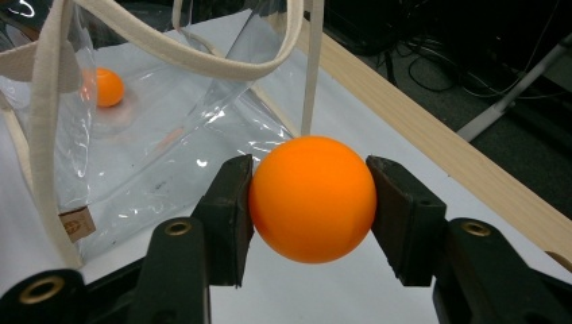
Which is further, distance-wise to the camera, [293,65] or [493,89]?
[493,89]

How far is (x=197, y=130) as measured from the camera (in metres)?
0.328

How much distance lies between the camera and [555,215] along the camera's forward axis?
35.0 cm

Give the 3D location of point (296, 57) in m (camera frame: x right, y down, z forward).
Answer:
(0.016, -0.153, 0.431)

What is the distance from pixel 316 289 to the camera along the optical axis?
24.7 centimetres

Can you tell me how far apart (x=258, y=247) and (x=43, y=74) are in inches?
7.61

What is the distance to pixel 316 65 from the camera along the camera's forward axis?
262 millimetres

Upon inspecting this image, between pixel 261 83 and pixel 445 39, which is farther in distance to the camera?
pixel 445 39

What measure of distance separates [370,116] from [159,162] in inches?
10.14

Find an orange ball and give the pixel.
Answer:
(312, 199)

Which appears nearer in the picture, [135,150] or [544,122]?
[135,150]

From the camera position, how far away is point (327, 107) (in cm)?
37.8

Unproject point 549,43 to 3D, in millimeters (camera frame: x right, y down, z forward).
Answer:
(1199, -534, 1324)

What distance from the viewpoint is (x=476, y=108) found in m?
1.433

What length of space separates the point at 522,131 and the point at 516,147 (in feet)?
0.446

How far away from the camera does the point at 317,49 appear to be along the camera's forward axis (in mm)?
251

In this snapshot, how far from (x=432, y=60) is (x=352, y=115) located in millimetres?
1533

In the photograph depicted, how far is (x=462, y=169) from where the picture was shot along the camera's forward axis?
37.4 cm
